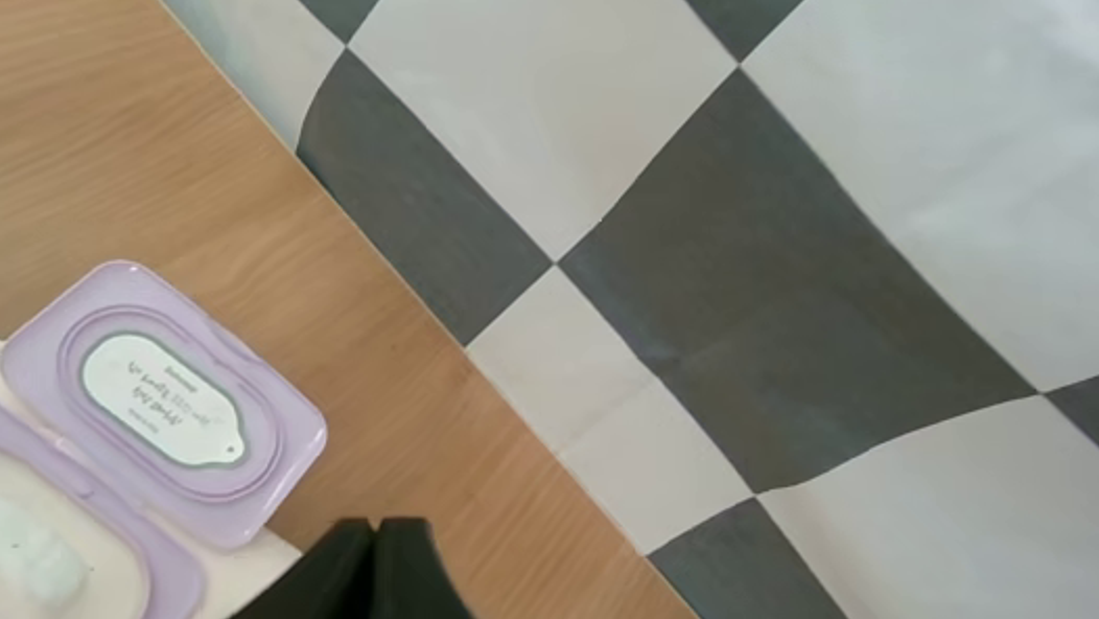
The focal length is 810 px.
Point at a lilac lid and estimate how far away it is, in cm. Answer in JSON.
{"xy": [191, 425], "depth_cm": 29.8}
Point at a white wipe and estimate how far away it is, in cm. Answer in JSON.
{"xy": [24, 551], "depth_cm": 25.0}
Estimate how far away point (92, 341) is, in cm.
29.1
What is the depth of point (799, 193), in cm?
30.1
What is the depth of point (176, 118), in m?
0.442
